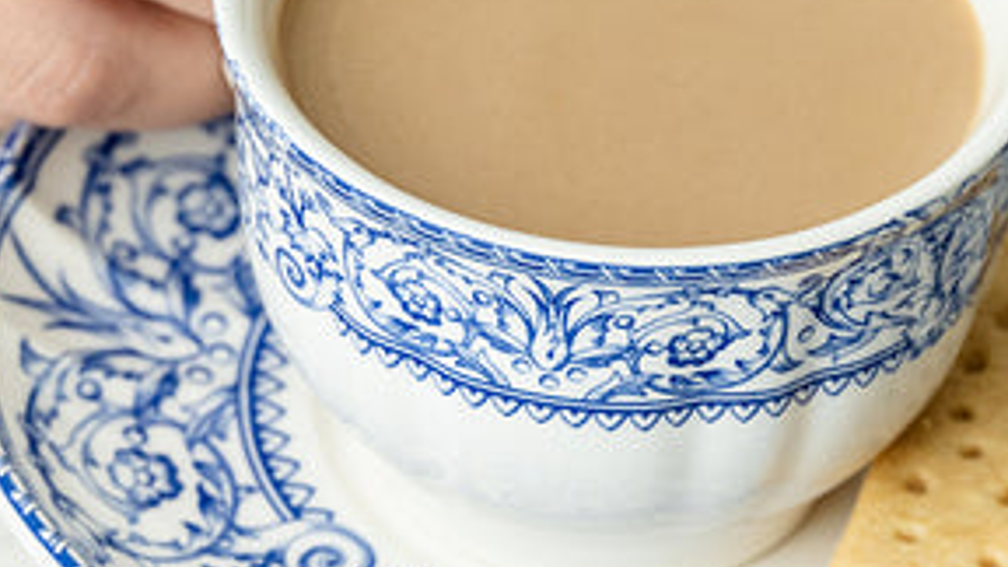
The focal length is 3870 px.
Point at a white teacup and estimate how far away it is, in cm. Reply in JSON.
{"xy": [600, 330], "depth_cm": 40.8}
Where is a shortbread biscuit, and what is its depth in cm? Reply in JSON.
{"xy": [1002, 474], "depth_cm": 43.5}
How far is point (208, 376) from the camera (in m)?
0.471
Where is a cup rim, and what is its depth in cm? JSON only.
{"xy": [635, 253], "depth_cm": 40.1}
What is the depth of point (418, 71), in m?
0.444
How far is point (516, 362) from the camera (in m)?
0.413
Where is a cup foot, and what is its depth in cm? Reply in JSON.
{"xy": [544, 537], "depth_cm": 44.0}
